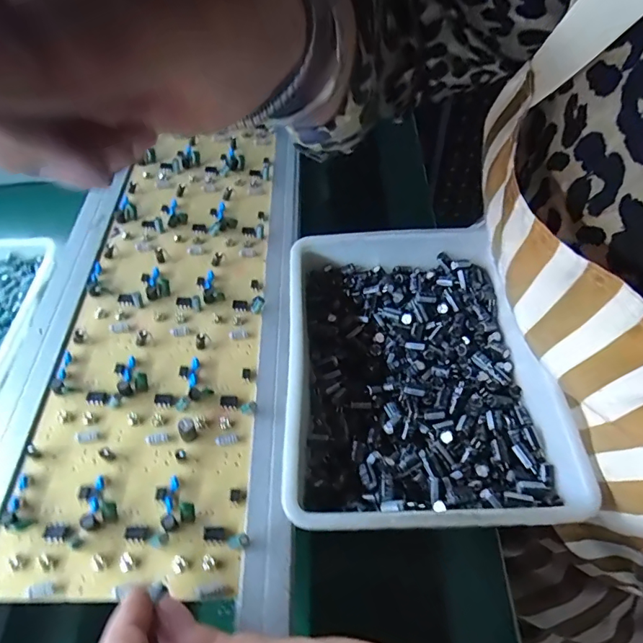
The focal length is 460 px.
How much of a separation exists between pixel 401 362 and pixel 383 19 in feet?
0.648

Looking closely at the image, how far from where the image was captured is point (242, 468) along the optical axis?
22.9 cm

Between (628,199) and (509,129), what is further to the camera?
(509,129)

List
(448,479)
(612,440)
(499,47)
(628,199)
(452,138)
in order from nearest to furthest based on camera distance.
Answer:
(628,199), (612,440), (448,479), (499,47), (452,138)

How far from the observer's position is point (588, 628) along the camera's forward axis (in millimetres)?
323

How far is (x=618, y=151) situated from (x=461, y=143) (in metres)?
0.421

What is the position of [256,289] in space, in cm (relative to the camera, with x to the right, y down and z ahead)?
(-4.2, -2.0, 30.2)

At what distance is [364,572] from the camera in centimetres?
26.4

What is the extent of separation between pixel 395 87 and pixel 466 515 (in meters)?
0.268

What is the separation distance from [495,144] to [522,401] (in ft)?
0.470

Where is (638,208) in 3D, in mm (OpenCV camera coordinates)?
(126, -44, 187)

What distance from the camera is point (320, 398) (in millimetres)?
284

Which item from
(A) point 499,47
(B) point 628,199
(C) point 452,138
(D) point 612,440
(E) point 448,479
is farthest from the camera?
(C) point 452,138

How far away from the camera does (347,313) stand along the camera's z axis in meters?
0.322

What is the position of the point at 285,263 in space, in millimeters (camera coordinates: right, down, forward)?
(-25, -39, 320)

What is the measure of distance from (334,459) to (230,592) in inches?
3.50

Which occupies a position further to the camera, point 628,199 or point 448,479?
point 448,479

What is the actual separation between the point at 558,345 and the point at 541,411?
5.7 cm

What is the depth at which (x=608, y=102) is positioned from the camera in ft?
0.654

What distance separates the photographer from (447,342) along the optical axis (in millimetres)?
310

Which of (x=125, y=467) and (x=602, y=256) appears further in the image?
(x=125, y=467)

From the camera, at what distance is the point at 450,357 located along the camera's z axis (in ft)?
0.990

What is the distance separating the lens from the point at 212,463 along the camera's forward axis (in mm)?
229
